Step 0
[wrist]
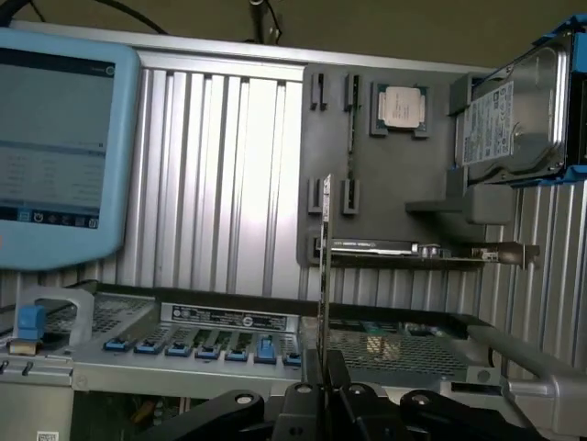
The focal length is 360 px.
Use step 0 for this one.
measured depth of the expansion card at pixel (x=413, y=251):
319 mm.
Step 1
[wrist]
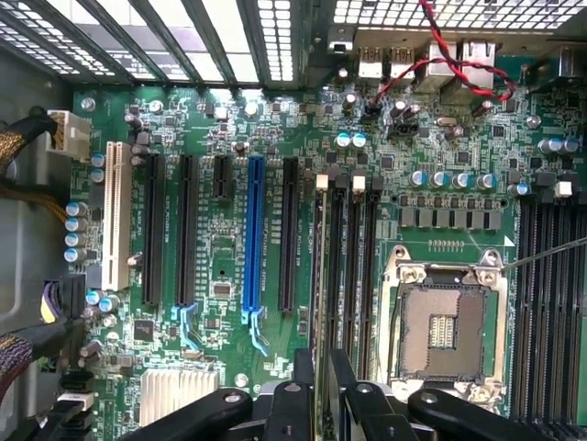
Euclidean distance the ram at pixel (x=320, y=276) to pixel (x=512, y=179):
132 mm.
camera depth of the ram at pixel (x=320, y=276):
191 mm.
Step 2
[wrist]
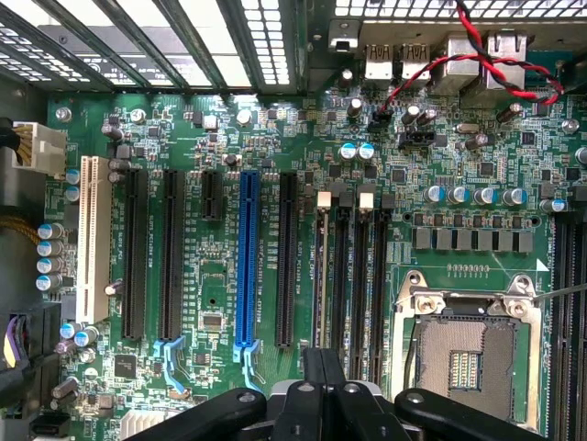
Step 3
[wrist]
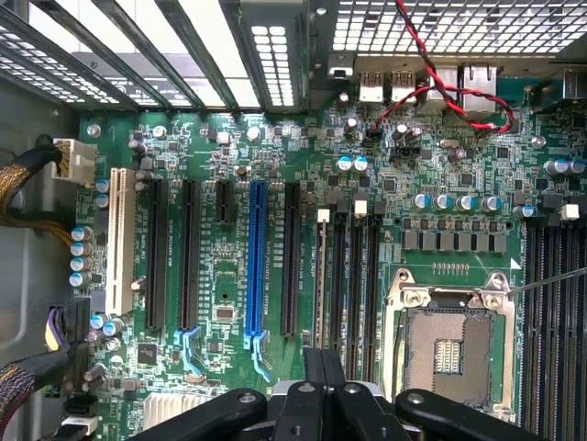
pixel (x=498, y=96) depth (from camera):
206 mm.
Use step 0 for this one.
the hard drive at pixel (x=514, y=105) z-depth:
294 mm.
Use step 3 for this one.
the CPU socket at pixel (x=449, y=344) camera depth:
214 mm.
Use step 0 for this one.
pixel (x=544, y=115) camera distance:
262 mm.
